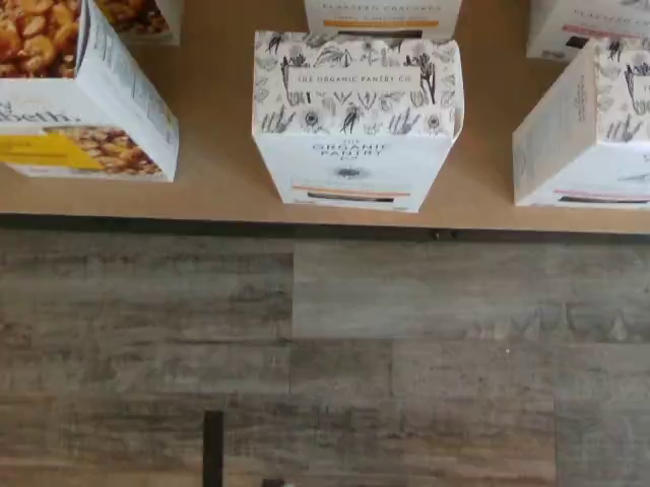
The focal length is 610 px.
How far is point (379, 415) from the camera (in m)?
0.577
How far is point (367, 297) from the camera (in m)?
0.597
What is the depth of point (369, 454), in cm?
57.2
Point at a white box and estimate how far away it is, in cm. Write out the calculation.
Location: (350, 134)
Opposite edges: (253, 117), (460, 128)
Apparent size = √((460 − 253)² + (128 − 117)²) = 207 px
Actual size ≈ 12.2 cm
Distance = focal length × actual size / apparent size = 610 × 12.2 / 207 = 36.0 cm
